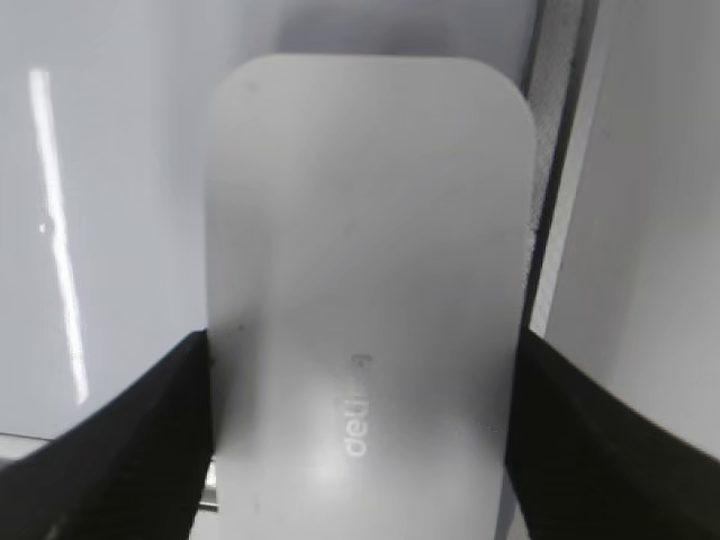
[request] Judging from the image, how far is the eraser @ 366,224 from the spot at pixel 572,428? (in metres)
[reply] approx. 0.049 meters
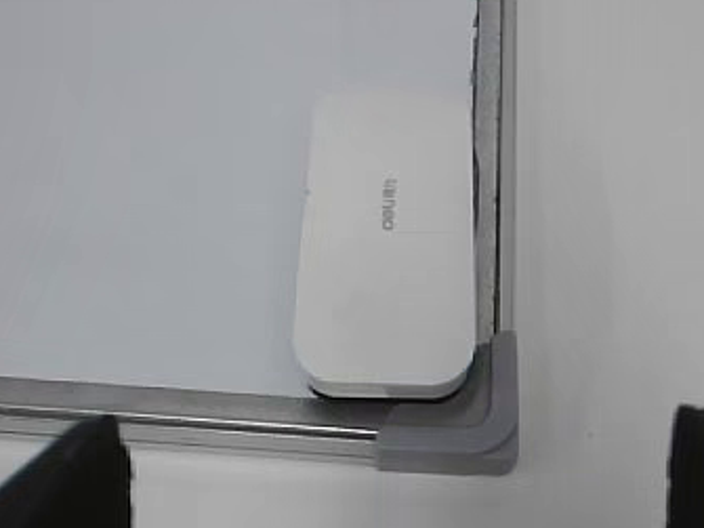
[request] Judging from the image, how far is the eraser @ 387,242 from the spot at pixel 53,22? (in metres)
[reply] approx. 0.208 meters
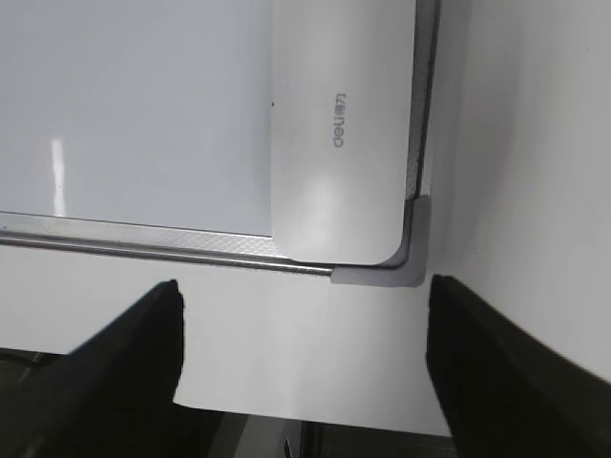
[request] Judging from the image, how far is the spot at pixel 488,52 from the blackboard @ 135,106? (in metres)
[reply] approx. 0.184 meters
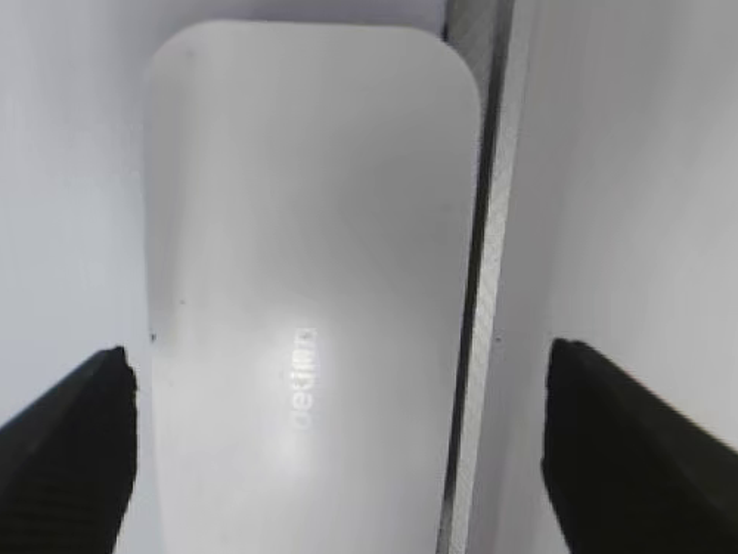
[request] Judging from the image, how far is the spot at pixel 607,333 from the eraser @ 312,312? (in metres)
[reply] approx. 0.091 meters
